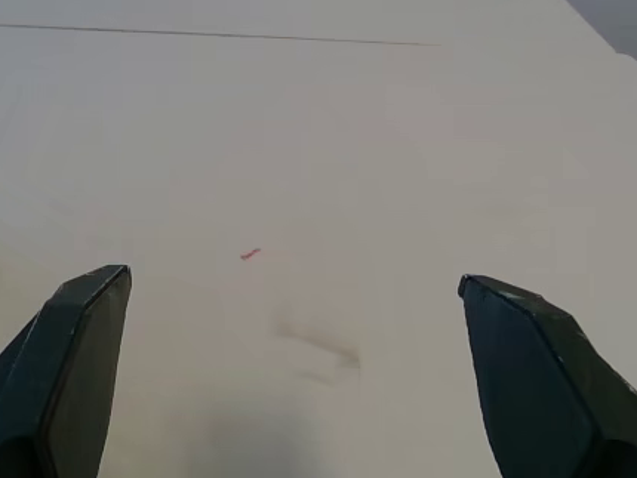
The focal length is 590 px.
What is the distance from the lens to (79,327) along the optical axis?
0.089 metres

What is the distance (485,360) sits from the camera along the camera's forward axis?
0.387 ft

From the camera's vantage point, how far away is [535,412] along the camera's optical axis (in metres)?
0.096

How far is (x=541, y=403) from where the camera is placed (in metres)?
0.094

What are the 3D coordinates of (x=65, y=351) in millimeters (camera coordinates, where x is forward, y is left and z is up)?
(83, 38, -17)

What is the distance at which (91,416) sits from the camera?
0.304 feet

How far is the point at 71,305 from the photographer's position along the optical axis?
9.4 cm

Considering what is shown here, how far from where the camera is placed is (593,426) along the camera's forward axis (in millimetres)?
81

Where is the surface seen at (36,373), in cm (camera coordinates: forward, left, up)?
(7.9, 4.0, -1.9)

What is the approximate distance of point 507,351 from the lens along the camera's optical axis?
0.356 feet

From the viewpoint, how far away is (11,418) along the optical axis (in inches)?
2.83

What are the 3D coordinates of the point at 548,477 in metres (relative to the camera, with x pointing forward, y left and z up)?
(0.091, -0.035, -0.036)
